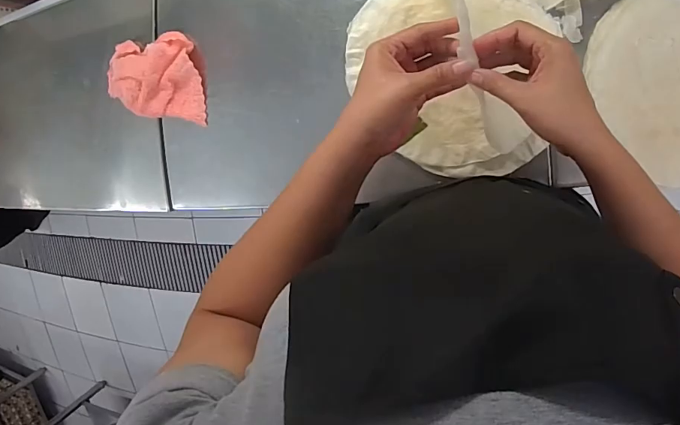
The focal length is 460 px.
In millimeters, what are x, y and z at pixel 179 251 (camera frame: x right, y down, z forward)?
(-648, 175, 1784)

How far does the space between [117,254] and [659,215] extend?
79.27 inches

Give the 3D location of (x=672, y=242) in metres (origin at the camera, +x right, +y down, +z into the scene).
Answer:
(0.267, 0.038, 0.308)

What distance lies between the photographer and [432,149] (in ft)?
1.834

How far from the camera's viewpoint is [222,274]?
41.9 centimetres

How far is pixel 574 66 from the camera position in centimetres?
33.6

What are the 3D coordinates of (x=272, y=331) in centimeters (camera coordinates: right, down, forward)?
(-4.4, 7.6, 28.8)

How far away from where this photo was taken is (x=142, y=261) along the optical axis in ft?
6.011

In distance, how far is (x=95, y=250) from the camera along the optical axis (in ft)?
6.310

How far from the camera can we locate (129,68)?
2.009 ft

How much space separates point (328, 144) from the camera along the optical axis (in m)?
0.398

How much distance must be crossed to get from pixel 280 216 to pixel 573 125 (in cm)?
26.1

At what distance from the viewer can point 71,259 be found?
1.977m

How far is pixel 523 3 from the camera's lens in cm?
49.1
